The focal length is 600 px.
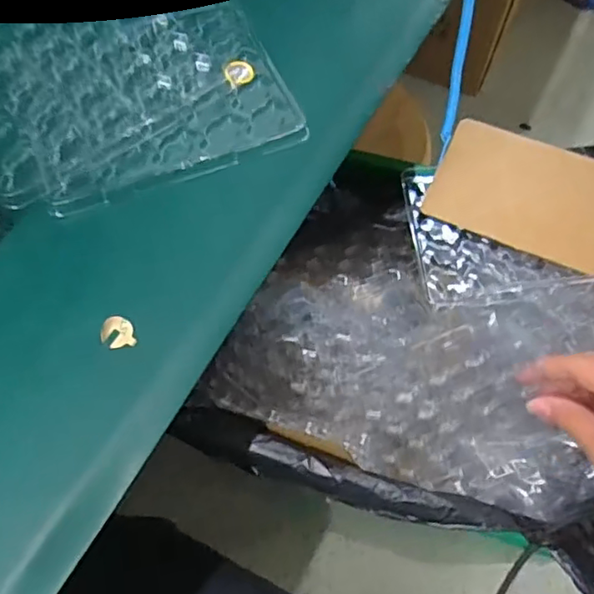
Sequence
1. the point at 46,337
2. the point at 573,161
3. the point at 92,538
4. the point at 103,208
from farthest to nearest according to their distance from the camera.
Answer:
the point at 573,161
the point at 103,208
the point at 46,337
the point at 92,538

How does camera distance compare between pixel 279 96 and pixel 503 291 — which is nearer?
pixel 279 96

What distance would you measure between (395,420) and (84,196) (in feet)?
0.93

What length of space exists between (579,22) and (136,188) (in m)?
1.38

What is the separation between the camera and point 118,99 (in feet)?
1.25

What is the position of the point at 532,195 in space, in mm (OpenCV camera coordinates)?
(204, -88, 516)

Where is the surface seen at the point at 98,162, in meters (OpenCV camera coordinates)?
(-0.121, -0.082, 0.362)

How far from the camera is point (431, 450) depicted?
0.49 m

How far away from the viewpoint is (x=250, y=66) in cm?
40.3

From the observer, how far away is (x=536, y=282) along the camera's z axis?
1.607 ft

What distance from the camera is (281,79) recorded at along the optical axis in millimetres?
399

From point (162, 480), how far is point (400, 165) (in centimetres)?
58.2

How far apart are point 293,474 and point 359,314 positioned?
0.13 meters

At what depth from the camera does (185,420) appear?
1.460 feet

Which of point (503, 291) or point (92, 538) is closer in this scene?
point (92, 538)

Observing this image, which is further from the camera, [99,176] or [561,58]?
[561,58]

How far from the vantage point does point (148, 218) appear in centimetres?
35.5

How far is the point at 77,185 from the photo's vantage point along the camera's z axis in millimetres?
356

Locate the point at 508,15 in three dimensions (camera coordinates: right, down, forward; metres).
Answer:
(0.403, -0.537, 1.135)

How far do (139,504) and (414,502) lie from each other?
545 millimetres

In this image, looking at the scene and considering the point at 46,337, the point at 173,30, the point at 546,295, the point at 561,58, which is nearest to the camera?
the point at 46,337

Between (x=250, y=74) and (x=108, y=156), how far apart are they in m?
0.11

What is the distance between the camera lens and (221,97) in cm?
39.1
